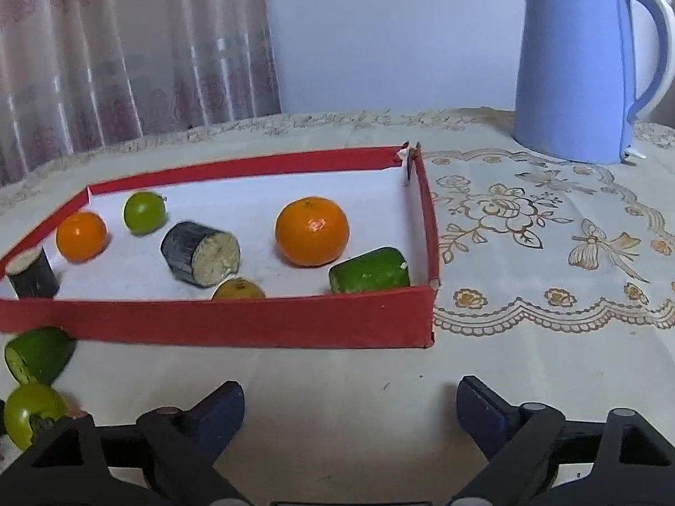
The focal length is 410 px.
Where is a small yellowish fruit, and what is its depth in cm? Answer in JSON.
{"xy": [238, 289], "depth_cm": 18.6}
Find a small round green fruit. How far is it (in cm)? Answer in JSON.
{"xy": [144, 212], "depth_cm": 28.2}
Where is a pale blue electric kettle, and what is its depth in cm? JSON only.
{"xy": [576, 65], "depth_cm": 34.0}
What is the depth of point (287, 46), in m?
1.133
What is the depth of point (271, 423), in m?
0.156
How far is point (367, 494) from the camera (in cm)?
12.8
